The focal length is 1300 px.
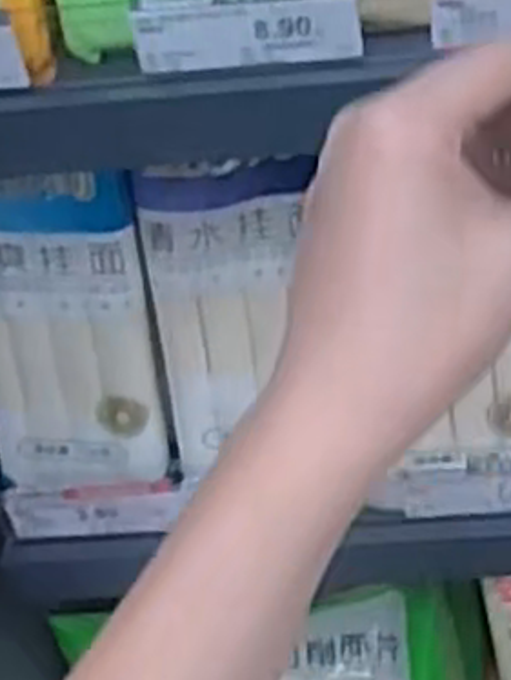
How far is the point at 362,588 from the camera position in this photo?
0.932m

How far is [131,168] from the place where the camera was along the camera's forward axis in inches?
27.98

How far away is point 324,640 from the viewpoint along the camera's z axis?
0.941m

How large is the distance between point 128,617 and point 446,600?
0.632 meters

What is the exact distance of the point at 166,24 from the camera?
578 millimetres

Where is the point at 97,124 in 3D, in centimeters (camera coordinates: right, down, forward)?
(-8.2, -11.2, 68.4)

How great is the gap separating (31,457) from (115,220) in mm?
178

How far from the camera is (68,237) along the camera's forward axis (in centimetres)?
73.9

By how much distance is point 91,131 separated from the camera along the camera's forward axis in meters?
0.687

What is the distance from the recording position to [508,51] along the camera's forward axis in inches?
13.87

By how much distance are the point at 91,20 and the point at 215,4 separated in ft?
0.252

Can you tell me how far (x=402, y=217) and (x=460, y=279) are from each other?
25 mm

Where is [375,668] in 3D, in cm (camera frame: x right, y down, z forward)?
(8.6, 23.4, 93.9)

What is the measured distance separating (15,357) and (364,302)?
0.474 m

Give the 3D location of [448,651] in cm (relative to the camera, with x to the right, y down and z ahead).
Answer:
(14.4, 23.2, 97.3)

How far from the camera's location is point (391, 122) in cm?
34.5

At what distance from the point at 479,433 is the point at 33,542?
0.954ft

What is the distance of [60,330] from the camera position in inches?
30.56
